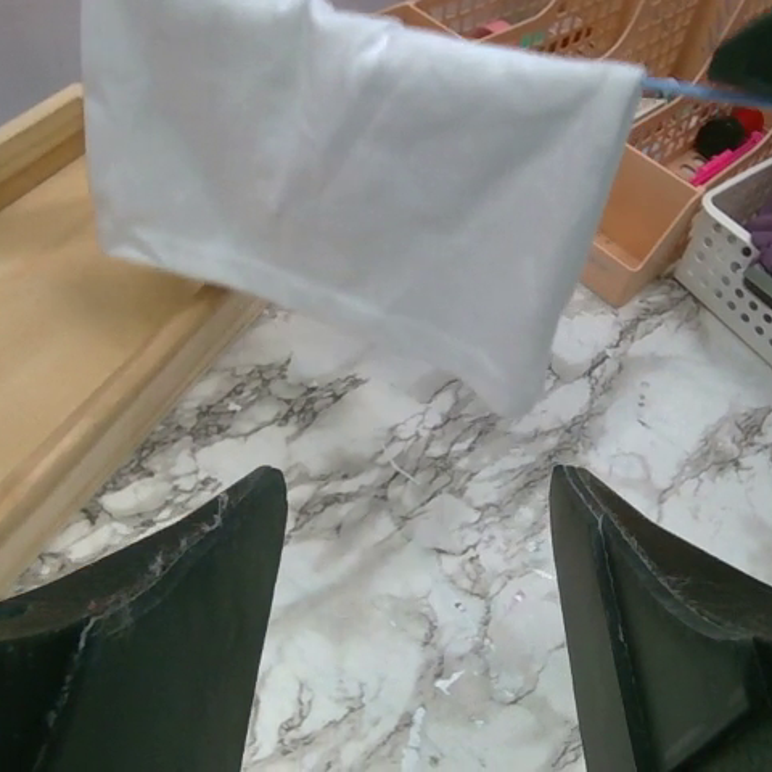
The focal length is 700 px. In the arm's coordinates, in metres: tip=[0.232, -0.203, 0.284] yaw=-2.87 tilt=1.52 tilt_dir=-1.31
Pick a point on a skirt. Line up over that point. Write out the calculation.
Skirt: at (346, 177)
Going straight down, the gripper lands at: (365, 740)
Gap right in the picture ≈ -0.032 m
Gap up in the picture ≈ 0.200 m
Picture right, in the arm's axes = (cos(yaw), sin(yaw)) = (cos(-2.87), sin(-2.87)) = (-0.963, -0.268)
Picture up, in the arm's axes = (-sin(yaw), cos(yaw)) = (0.268, -0.963)
Move = gap right · picture right + gap up · picture up = -0.032 · (-0.963, -0.268) + 0.200 · (0.268, -0.963) = (0.084, -0.184) m
Goal = tip + move = (0.232, -0.203) + (0.084, -0.184) = (0.316, -0.387) m
Distance to move = √(0.084² + (-0.184)²) = 0.202 m
Lined up to begin with (within 0.02 m)? 0.202 ≥ 0.02, so no
